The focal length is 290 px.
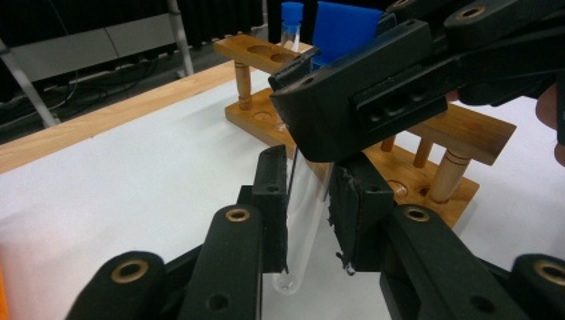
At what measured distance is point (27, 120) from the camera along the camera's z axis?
1485mm

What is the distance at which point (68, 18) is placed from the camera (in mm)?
1470

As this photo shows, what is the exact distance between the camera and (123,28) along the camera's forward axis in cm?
141.7

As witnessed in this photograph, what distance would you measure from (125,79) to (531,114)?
6.500 feet

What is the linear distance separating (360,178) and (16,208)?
0.940ft

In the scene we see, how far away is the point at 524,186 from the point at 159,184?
311 mm

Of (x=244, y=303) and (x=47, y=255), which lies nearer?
(x=244, y=303)

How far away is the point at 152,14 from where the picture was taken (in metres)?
1.79

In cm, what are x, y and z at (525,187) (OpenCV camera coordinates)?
(20.3, 2.2, 24.0)

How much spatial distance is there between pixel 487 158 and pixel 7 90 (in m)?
2.19

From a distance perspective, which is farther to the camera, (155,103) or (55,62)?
(55,62)

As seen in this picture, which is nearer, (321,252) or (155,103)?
(321,252)

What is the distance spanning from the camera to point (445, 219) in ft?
0.65

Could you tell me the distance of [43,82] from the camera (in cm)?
163.7

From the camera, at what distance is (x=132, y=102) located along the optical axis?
402 millimetres

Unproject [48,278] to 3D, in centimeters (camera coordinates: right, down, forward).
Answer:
(-15.4, 7.7, 18.8)

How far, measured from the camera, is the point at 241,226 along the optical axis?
0.07 m

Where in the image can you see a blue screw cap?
(343, 34)
